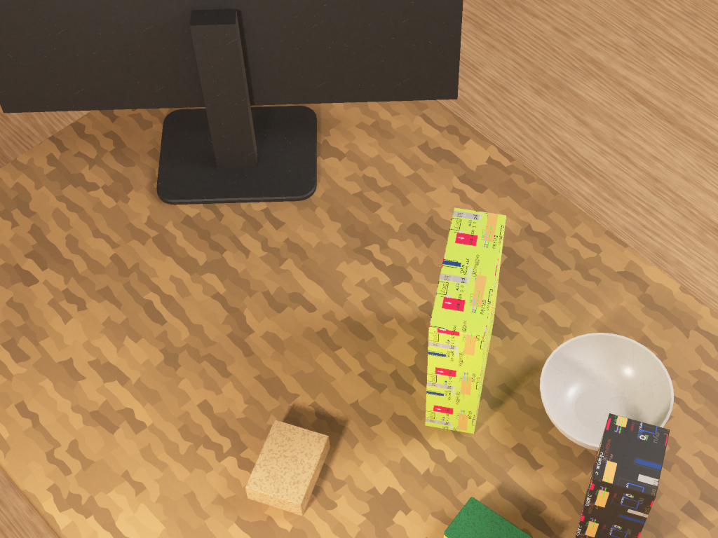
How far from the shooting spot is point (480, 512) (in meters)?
1.358

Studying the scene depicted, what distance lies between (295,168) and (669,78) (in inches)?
48.31

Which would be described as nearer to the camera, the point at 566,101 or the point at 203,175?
the point at 203,175

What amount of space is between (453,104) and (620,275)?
42.41 inches

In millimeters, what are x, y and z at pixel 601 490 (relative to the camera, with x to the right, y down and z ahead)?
(251, 230, 1261)

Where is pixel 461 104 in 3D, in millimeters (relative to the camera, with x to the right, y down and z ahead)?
(217, -351, 2582)

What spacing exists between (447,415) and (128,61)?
602mm

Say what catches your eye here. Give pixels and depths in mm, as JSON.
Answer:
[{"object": "bowl", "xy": [604, 386], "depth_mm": 1478}, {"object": "monitor", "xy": [228, 76], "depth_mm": 1535}]

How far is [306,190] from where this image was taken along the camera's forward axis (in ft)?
5.438

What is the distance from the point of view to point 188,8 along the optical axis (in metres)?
1.475

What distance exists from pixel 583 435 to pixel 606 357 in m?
0.103

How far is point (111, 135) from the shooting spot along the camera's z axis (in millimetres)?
1737

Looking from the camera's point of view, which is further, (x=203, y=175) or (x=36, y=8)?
(x=203, y=175)

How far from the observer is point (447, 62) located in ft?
5.111

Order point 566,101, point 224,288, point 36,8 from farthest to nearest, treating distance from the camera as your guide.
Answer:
point 566,101, point 224,288, point 36,8

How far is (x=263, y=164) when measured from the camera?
1.685 metres

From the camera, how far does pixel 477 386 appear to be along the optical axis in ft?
4.448

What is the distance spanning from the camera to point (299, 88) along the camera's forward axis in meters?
1.593
